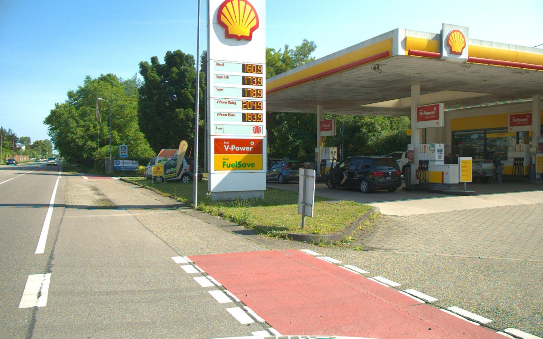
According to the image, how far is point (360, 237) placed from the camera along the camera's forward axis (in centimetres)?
1033

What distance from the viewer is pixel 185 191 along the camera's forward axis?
68.8ft

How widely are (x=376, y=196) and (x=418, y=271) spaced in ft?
39.2

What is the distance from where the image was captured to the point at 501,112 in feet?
95.0

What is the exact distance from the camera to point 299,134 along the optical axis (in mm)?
47258

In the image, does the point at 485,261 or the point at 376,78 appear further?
the point at 376,78

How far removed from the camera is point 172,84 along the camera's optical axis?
43834 millimetres

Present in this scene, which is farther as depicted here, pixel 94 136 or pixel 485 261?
pixel 94 136

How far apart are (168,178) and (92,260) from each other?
65.9ft

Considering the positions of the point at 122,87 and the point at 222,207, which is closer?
the point at 222,207

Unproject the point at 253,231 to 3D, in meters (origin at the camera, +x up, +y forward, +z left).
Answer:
(-1.38, 10.19, 0.50)

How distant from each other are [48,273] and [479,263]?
21.7ft

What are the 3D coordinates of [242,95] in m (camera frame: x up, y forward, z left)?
(2.36, 15.75, 1.14)

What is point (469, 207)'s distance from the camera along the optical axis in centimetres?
1519

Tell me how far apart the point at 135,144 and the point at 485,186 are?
4898cm

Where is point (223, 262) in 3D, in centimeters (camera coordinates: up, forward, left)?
(-142, 708, 82)

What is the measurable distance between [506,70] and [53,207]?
1732cm

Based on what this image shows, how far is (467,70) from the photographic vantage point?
1811 cm

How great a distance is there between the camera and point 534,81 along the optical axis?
2083 cm

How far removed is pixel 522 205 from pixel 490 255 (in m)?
7.90

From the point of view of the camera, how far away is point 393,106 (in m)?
31.8

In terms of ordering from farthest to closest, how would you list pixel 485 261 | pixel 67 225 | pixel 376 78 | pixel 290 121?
1. pixel 290 121
2. pixel 376 78
3. pixel 67 225
4. pixel 485 261

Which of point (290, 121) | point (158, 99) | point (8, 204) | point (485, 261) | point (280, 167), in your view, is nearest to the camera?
point (485, 261)
